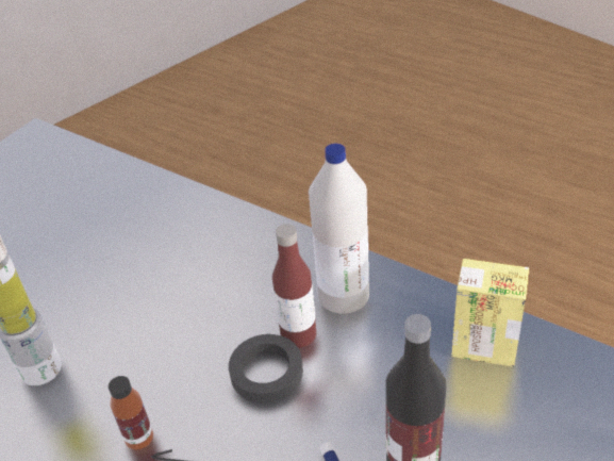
The battery at (x=332, y=460) sits 111 centimeters from the camera.
In terms of distance to the camera, between the surface at (x=505, y=258) and the box at (x=488, y=311) the larger belongs to the surface at (x=505, y=258).
The box at (x=488, y=311) lies at a distance from the surface at (x=19, y=343) of about 70 centimeters.
The bottle at (x=339, y=233) has a depth from the camera of 121 centimeters.
The distance from the camera to the surface at (x=478, y=317) is 117 centimeters.
Seen from the camera, the surface at (x=296, y=371) lies at a depth of 122 centimeters.
From the viewpoint of this photo, the surface at (x=339, y=249) is 123 centimeters away.
The depth of the surface at (x=19, y=343) is 119 centimeters.
